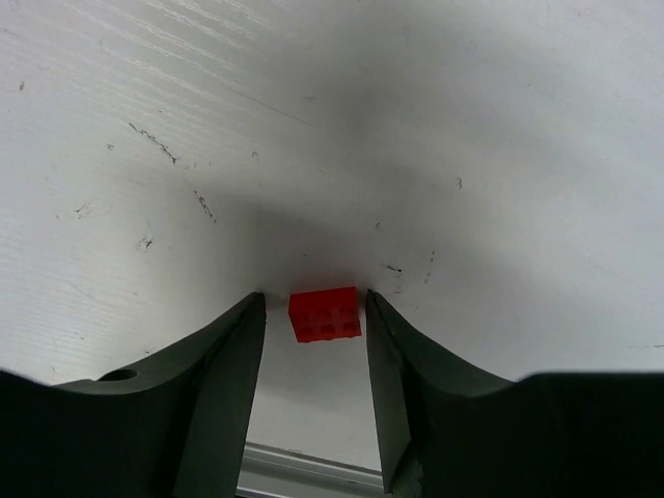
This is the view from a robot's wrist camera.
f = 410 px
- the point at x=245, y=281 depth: 144 millimetres.
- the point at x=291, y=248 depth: 135 millimetres.
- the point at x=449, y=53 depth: 100 millimetres.
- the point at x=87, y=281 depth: 144 millimetres.
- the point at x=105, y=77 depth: 103 millimetres.
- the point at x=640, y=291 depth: 147 millimetres.
